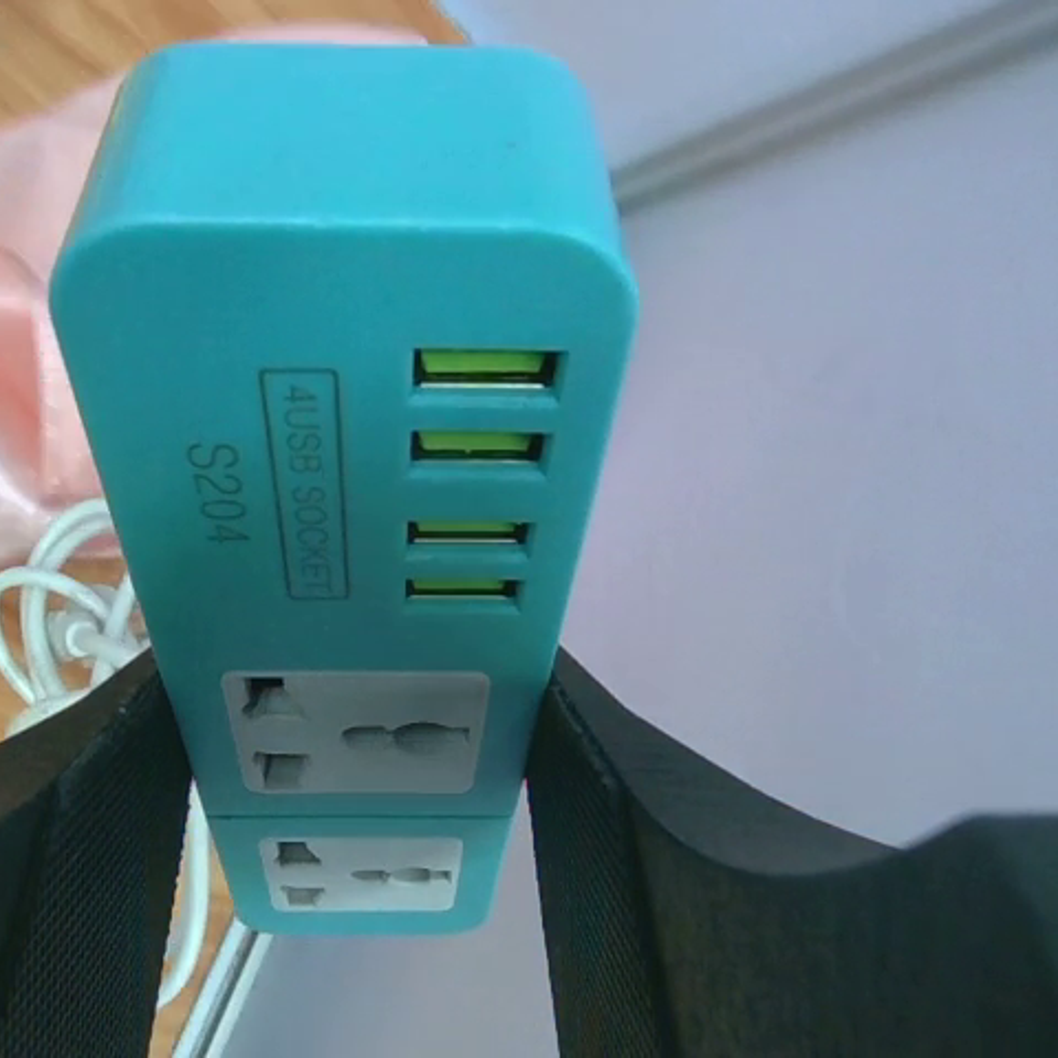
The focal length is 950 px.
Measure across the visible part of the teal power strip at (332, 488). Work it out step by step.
Actual size ≈ 4.5 cm
Endpoints: (106, 488), (594, 488)
Size in the image = 594 - 106 = 488 px
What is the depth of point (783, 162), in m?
0.57
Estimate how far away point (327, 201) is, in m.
0.07
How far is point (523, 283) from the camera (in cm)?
7.3
